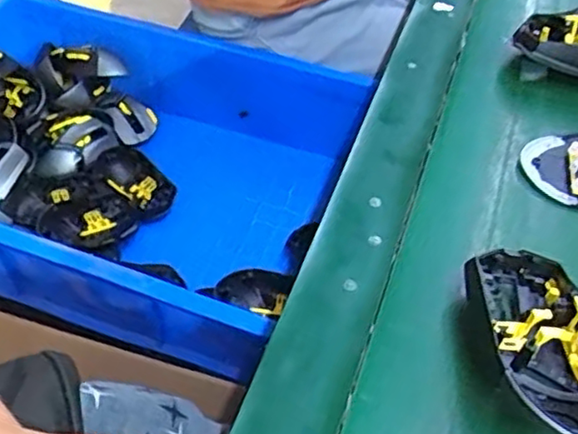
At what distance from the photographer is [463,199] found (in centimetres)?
43.6

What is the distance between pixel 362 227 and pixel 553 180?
140 mm

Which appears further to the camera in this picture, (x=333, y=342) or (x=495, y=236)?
(x=495, y=236)

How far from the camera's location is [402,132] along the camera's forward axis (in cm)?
47.3

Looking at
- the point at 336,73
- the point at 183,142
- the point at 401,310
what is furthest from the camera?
the point at 183,142

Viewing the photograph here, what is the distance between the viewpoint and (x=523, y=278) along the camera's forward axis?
14.72 inches

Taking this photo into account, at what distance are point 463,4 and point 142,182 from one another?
456 mm

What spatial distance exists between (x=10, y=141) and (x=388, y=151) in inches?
21.60

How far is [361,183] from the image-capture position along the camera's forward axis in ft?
1.43

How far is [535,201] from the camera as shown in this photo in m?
0.43

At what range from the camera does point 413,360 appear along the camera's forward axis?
361 millimetres

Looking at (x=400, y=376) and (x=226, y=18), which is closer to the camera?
(x=400, y=376)

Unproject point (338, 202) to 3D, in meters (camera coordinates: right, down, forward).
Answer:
(0.032, -0.009, 0.425)

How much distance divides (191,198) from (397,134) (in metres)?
0.47

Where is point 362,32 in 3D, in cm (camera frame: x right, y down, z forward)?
(9.7, -24.2, 86.3)

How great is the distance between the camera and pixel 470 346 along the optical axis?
14.12 inches

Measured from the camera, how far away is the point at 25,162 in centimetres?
78.1

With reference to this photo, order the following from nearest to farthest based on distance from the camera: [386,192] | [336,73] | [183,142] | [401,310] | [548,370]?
[548,370], [401,310], [386,192], [336,73], [183,142]

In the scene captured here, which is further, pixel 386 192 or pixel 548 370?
pixel 386 192

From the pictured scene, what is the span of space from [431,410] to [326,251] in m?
0.11

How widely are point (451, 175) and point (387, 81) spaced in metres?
0.10

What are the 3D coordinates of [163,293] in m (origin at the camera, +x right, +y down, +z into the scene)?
(-0.120, 0.073, 0.625)

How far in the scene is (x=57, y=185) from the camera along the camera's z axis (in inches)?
32.74
